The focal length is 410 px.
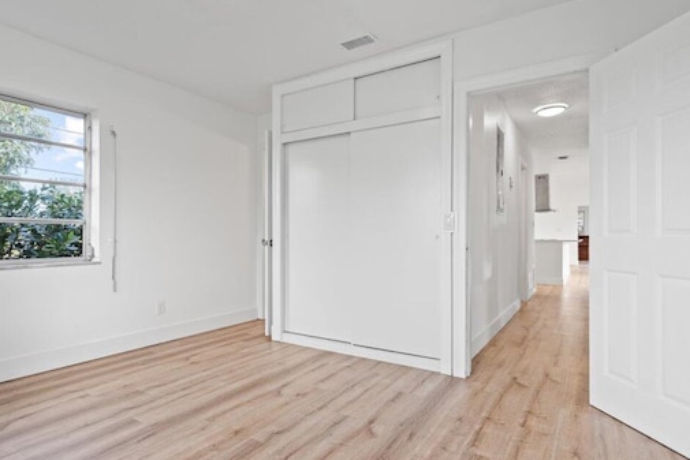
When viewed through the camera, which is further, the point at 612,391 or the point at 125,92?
the point at 125,92

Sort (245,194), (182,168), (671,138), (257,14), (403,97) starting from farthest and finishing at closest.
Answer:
1. (245,194)
2. (182,168)
3. (403,97)
4. (257,14)
5. (671,138)

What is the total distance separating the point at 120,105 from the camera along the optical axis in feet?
12.1

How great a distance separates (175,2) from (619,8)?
2.83 m

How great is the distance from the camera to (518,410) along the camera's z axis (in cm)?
253

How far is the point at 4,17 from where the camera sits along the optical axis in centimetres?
279

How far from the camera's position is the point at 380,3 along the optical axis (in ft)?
9.07

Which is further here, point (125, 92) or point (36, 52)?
point (125, 92)

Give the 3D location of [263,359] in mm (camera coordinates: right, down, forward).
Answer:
(-715, 1119, 3471)

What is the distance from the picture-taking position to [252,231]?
5173 millimetres

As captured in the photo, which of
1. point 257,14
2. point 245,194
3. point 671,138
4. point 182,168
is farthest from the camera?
point 245,194

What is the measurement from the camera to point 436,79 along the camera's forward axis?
130 inches

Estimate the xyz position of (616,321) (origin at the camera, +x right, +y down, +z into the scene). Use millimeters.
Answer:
(1556, 528, 2439)

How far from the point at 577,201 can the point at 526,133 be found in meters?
5.94

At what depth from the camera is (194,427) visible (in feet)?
7.19

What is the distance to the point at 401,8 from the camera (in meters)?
2.83

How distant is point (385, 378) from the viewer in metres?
3.04

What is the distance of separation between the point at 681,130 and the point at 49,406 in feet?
12.6

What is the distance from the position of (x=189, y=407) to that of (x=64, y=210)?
7.05 ft

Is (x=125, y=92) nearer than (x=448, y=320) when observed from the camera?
No

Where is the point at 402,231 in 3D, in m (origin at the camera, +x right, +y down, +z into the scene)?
(0.47, 0.01, 3.42)

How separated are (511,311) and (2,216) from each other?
538 cm

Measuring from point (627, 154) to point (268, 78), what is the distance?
306 cm
